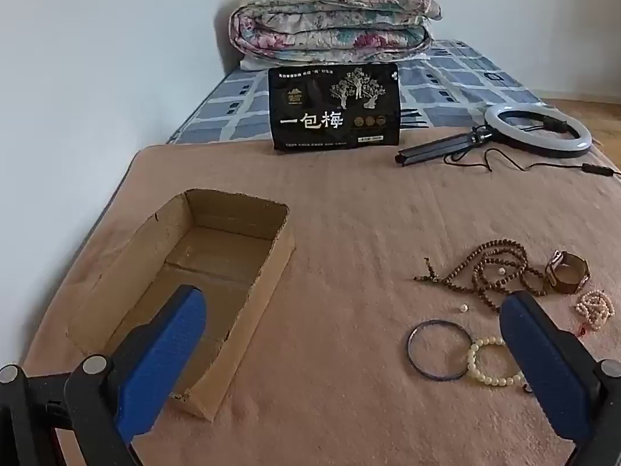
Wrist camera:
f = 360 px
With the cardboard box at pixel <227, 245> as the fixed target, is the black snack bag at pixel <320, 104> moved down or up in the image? down
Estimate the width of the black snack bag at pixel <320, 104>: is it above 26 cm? no
